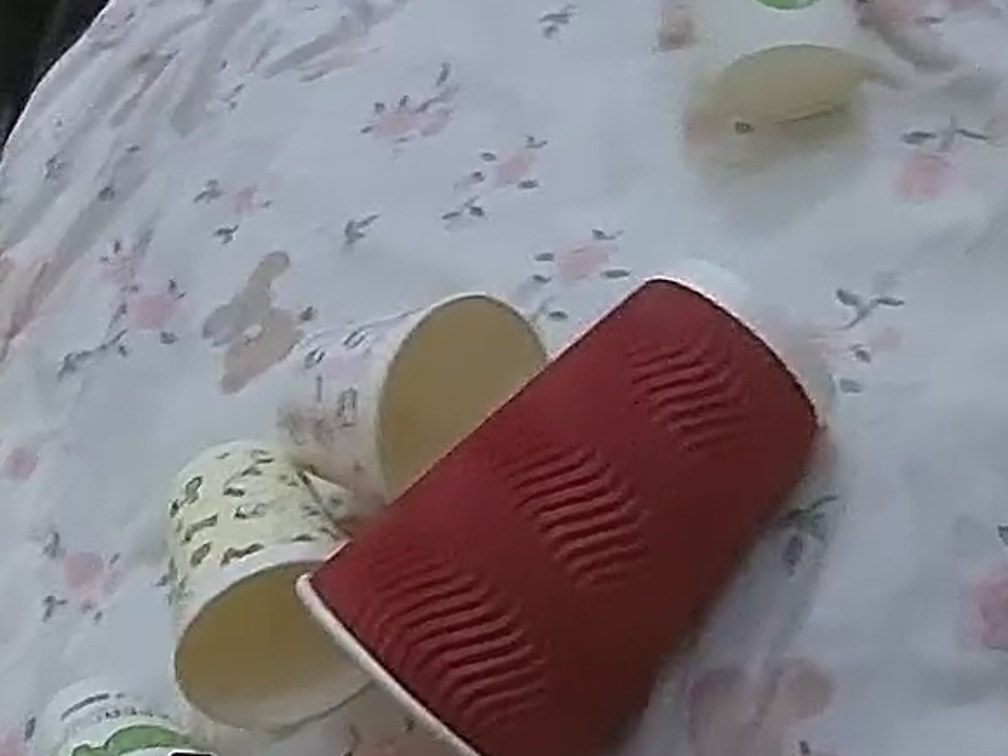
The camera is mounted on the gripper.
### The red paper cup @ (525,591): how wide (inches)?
Close to 2.8 inches.

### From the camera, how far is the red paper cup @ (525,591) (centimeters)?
About 23.5 centimeters.

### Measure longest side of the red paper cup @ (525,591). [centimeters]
My estimate is 12.5 centimeters.

